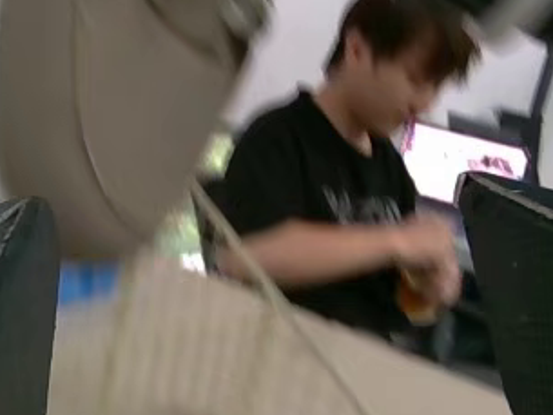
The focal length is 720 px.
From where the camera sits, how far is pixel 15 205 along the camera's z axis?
0.083 meters

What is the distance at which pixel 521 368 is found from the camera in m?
0.089

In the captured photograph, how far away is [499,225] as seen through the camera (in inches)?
3.69

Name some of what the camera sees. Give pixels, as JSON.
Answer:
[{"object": "shoe", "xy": [95, 4]}]

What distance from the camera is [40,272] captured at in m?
0.086

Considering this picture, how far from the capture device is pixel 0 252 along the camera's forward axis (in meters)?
0.073
